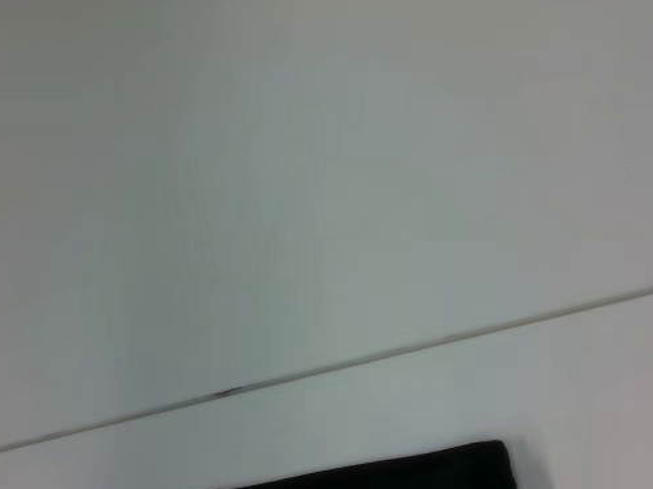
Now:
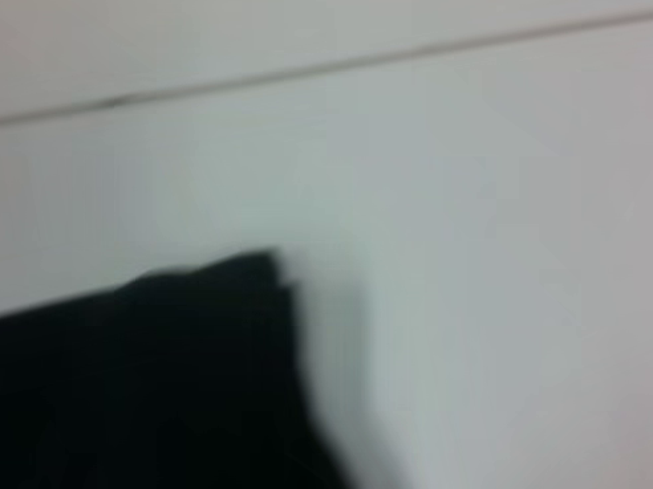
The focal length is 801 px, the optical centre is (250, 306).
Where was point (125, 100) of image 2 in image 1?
[236, 386]
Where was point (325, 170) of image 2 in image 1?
[386, 436]
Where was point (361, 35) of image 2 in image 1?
[406, 322]
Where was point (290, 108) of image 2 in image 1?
[356, 385]
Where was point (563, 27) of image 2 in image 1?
[562, 305]
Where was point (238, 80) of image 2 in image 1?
[316, 365]
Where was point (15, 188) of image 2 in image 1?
[162, 463]
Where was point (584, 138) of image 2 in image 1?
[587, 399]
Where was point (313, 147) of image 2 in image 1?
[376, 417]
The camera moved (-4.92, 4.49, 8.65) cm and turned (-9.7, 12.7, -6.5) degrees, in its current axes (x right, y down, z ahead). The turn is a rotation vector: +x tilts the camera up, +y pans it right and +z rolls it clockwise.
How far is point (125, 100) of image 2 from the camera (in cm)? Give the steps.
Match in image 1: (236, 386)
Lens distortion: small
Corrected for the turn = (236, 386) rotated by (9.7, -12.7, 6.5) degrees = (53, 238)
Parallax in y = 238 - 100 = 138 px
Pixels from centre = 238 - 306 = -68 px
Depth = (focal length * move down - pixels from centre * move ahead) / parallax = (801 * 4.49 - (-68) * 8.65) / 138 = (3596.49 - (-588.2)) / 138 = 4184.69 / 138 = 30.3 cm
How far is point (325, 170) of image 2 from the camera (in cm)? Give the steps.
Match in image 1: (386, 436)
Lens distortion: small
Corrected for the turn = (386, 436) rotated by (9.7, -12.7, 6.5) degrees = (199, 303)
Parallax in y = 303 - 170 = 133 px
Pixels from centre = 303 - 306 = -3 px
Depth = (focal length * move down - pixels from centre * move ahead) / parallax = (801 * 4.49 - (-3) * 8.65) / 133 = (3596.49 - (-25.95)) / 133 = 3622.44 / 133 = 27.2 cm
